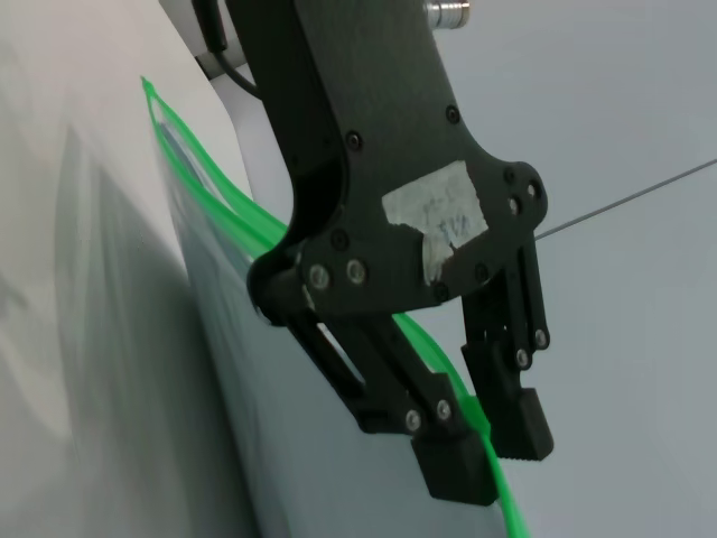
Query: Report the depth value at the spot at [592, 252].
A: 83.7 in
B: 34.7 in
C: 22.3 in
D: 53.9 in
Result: C
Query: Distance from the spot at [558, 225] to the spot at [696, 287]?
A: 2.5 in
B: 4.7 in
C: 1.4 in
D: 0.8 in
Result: B
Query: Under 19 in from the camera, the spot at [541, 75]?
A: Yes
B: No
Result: B
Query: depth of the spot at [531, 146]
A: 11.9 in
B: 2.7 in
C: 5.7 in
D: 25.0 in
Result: D
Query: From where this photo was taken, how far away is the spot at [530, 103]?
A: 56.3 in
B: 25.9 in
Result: B
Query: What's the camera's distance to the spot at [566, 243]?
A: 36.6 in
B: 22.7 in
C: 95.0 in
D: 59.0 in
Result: B
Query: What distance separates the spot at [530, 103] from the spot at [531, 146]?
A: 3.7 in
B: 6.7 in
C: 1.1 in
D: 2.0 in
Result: D
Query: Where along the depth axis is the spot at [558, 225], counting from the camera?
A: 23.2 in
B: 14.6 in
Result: A
